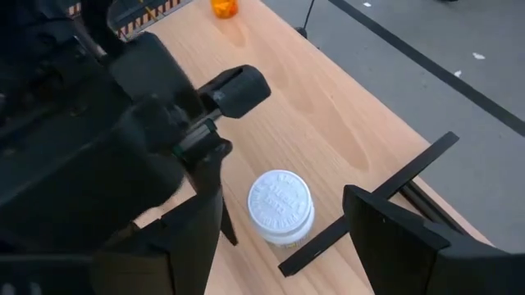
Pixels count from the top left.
how far ahead along the gripper direction is the white-capped white medicine bottle
Measure in mm. Format: JSON
Answer:
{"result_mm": 59}
